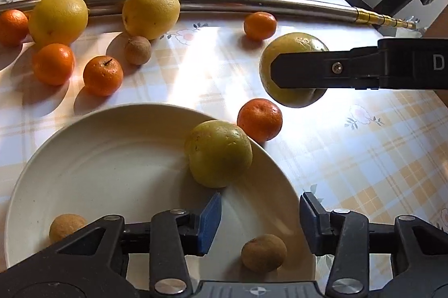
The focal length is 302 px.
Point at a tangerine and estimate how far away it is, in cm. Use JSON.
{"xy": [259, 119], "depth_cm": 24.2}
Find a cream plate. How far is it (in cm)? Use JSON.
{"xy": [104, 160], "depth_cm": 18.9}
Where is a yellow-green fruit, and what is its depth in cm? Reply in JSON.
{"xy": [220, 153], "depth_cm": 18.8}
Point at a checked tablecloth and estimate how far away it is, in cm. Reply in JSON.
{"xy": [365, 160], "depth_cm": 29.9}
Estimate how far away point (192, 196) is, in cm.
20.2
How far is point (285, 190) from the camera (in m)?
0.212
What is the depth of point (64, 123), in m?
0.199
